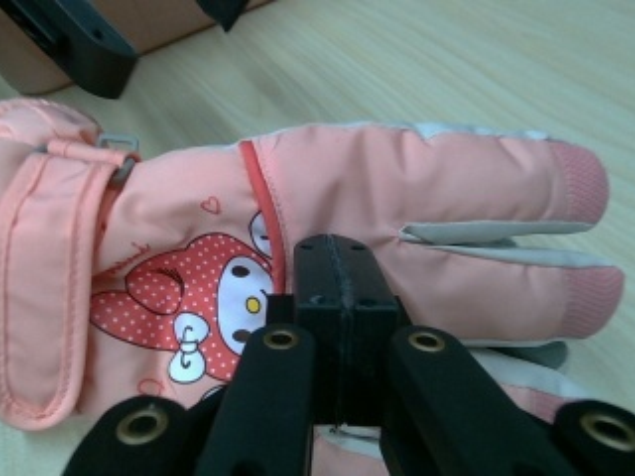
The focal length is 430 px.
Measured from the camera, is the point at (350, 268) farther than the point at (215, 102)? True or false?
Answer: False.
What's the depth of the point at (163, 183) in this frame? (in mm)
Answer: 116
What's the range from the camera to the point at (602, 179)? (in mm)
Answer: 111
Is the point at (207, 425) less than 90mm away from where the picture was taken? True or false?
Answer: True.
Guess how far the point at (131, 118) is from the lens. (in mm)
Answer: 273
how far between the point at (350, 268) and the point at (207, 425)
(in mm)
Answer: 41
